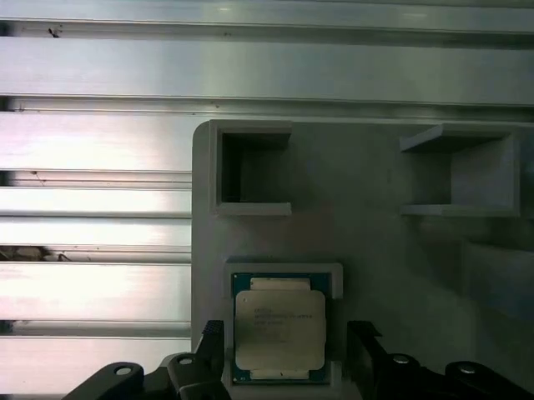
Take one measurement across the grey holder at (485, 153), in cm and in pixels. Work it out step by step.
Real size ~ 3.7 cm
Edge pixels: (459, 125), (459, 216)
Size in pixels = 216 - 125 = 91 px
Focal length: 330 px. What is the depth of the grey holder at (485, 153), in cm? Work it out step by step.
Depth = focal length * real size / size in pixels = 330 * 3.7 / 91 = 13.4 cm
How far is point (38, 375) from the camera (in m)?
0.174
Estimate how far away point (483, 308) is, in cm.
17.2
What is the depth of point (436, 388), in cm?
9.8
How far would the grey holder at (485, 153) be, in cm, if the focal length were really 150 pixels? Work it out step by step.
Depth = focal length * real size / size in pixels = 150 * 3.7 / 91 = 6.1 cm
